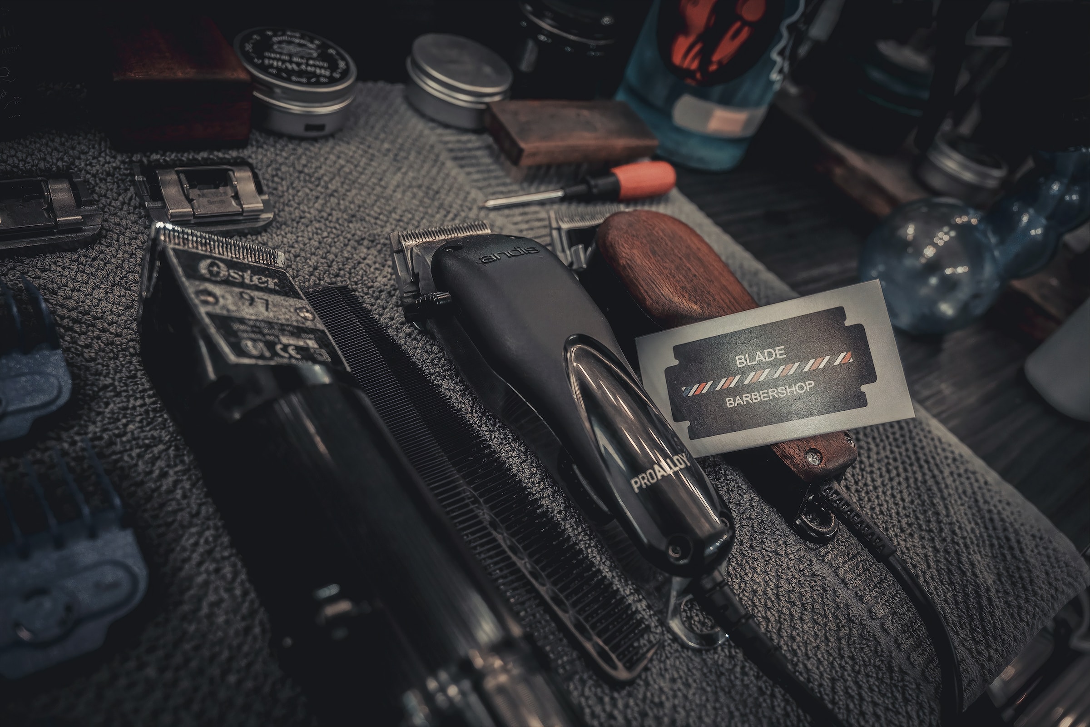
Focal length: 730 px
The black hair clipper located at (562, 387) measures 4.1 cm across.
The longest measurement of the barbershop business card located at (777, 372) is around 8.3 cm.
Of the barbershop business card located at (777, 372) and the silver metal plate on clipper located at (246, 300), the more distant from the viewpoint is the barbershop business card.
At its longest, the silver metal plate on clipper located at (246, 300) measures roughly 6.5 cm.
